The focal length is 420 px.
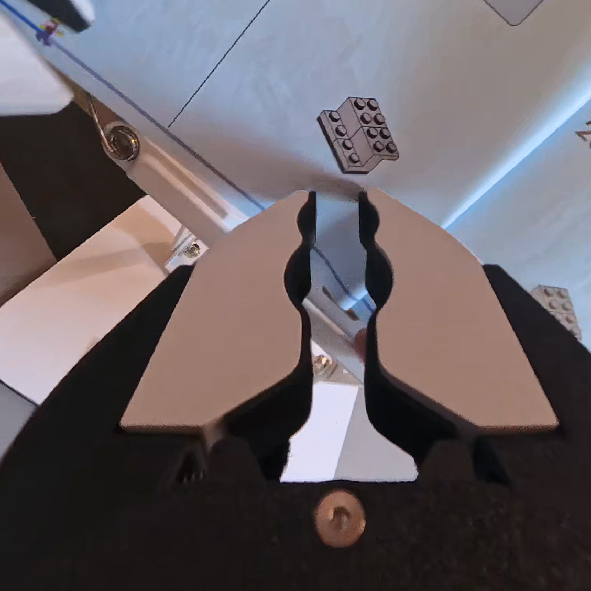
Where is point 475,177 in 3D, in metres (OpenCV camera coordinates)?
(0.057, -0.038, 0.123)

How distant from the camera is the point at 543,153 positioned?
116mm

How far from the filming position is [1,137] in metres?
0.28

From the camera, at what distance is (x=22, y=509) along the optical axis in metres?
0.06

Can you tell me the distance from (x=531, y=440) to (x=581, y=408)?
0.01 metres

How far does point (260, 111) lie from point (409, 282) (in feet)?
0.25

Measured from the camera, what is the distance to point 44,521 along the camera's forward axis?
2.46 inches

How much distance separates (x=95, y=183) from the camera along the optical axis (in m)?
0.31

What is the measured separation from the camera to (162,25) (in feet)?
0.40

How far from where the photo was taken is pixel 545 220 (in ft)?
0.41

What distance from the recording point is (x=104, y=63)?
12.9 cm

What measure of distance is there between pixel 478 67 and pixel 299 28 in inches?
2.13

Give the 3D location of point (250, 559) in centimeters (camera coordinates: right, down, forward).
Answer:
(-0.4, 2.8, 5.3)

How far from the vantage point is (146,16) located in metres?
0.12

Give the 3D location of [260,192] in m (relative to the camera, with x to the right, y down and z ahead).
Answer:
(-0.011, -0.037, 0.140)
